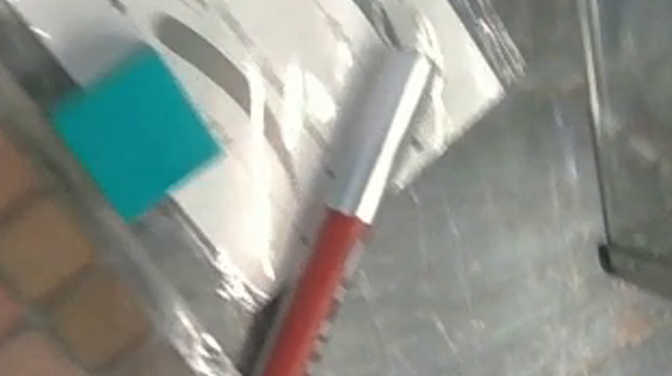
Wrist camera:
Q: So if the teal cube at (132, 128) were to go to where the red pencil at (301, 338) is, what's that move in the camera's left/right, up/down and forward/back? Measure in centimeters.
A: right 3.4 cm, then down 4.3 cm, then forward 3.7 cm
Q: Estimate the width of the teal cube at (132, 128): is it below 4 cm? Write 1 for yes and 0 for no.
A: 1
